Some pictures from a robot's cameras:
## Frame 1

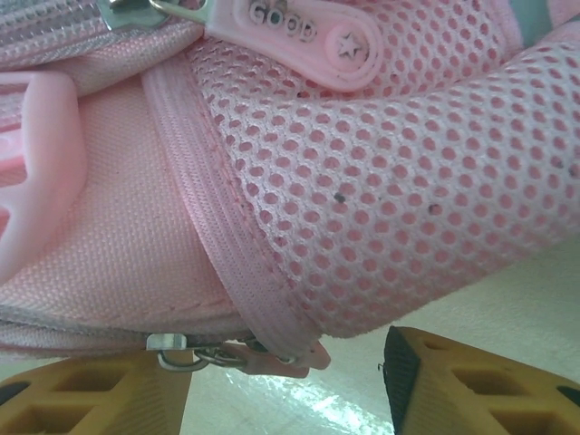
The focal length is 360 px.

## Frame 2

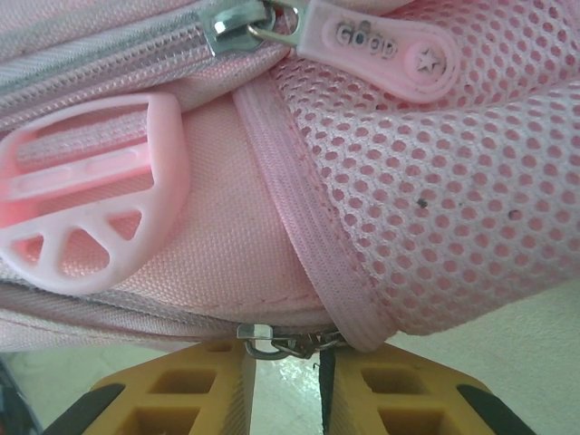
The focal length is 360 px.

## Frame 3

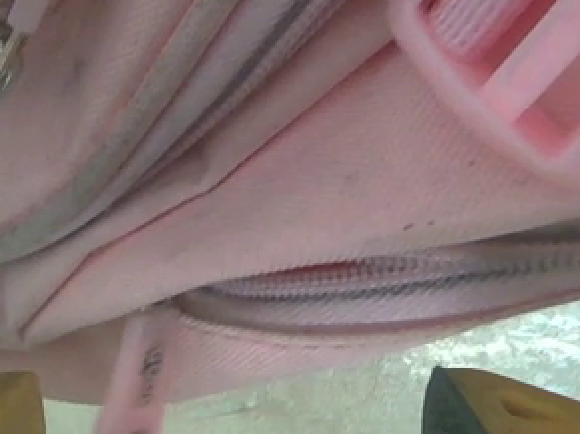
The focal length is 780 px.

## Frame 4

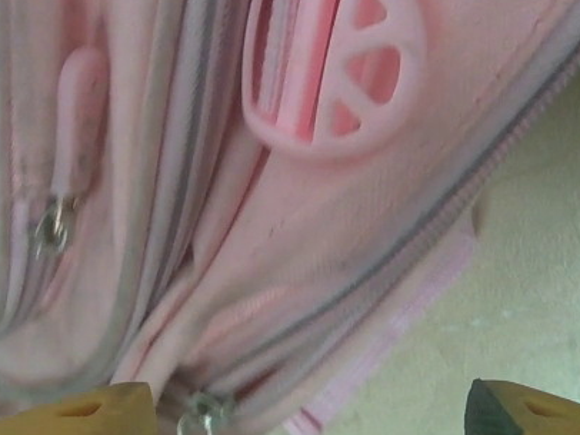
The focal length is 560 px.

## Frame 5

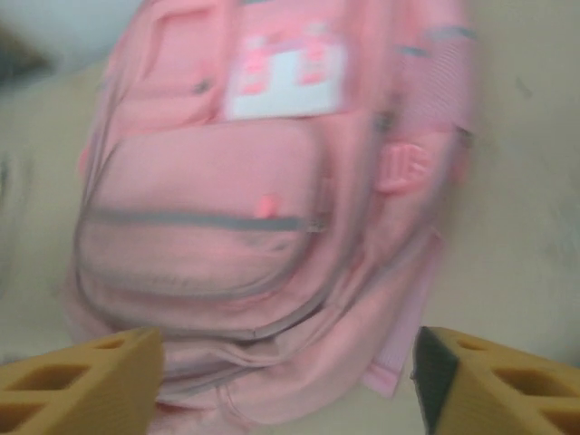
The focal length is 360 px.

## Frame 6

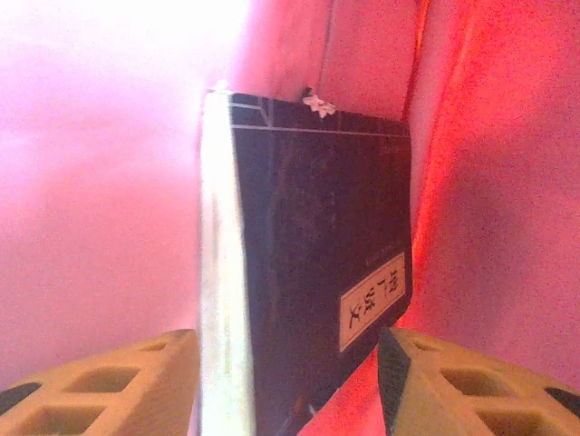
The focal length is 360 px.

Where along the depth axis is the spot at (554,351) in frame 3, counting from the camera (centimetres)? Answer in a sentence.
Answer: The distance between the lens and the spot at (554,351) in frame 3 is 13.6 cm.
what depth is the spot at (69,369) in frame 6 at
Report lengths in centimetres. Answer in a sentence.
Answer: The distance from the camera to the spot at (69,369) in frame 6 comes out to 6.8 cm.
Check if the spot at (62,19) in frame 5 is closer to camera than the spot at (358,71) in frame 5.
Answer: no
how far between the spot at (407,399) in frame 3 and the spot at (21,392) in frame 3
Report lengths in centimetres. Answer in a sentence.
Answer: distance from the spot at (407,399) in frame 3 to the spot at (21,392) in frame 3 is roughly 8.8 cm
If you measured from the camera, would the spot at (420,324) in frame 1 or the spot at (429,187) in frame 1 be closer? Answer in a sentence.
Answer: Of the spot at (420,324) in frame 1 and the spot at (429,187) in frame 1, nearest the camera position is the spot at (429,187) in frame 1.
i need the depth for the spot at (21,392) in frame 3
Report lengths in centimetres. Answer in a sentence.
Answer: The spot at (21,392) in frame 3 has a depth from the camera of 8.6 cm.
